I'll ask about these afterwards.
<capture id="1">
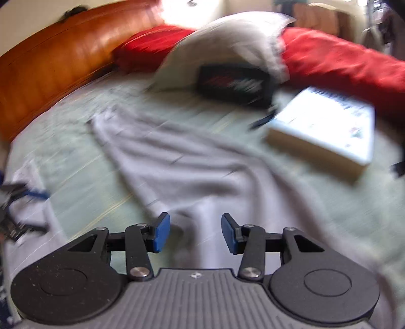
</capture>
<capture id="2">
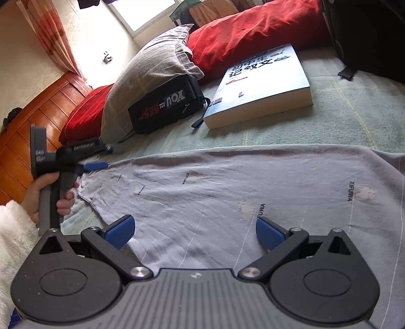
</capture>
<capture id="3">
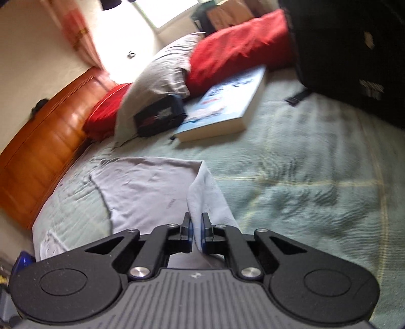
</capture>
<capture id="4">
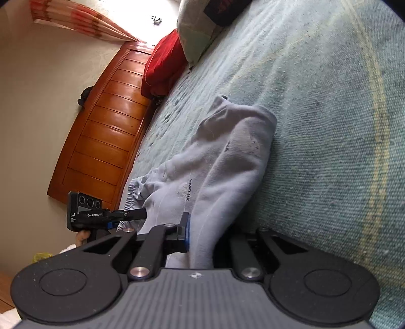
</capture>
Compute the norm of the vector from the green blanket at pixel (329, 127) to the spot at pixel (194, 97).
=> Approximately 0.323 meters.
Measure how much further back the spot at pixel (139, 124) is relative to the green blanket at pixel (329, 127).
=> Approximately 1.200 meters.
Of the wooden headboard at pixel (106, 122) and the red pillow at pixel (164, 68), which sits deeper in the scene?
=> The wooden headboard.
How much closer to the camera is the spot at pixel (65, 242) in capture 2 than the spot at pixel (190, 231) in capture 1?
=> 0.125 meters.
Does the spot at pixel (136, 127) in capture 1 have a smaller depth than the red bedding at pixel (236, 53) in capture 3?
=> Yes.
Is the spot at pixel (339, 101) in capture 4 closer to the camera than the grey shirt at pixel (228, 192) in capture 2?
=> Yes.
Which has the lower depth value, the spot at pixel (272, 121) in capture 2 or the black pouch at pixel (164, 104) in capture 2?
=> The spot at pixel (272, 121) in capture 2.
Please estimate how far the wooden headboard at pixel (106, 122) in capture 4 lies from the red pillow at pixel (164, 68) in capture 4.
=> Approximately 0.609 meters.
